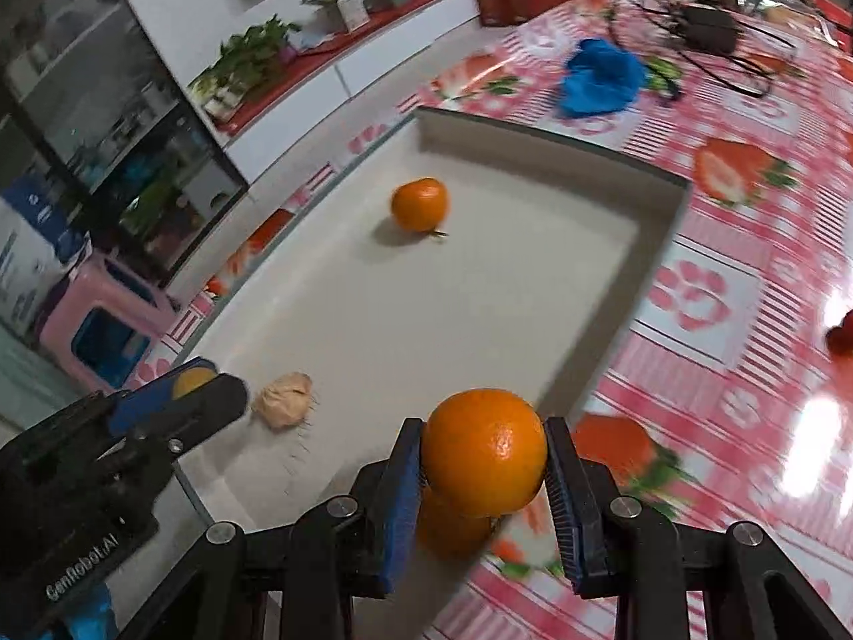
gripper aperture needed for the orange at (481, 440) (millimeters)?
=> 32
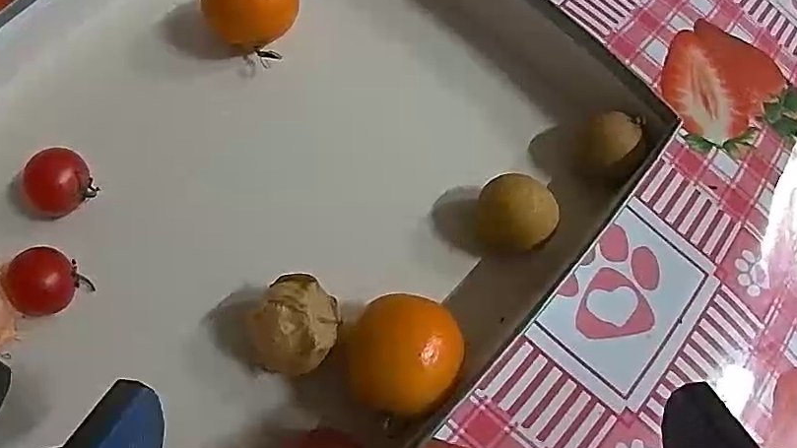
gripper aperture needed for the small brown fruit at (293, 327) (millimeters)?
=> 23
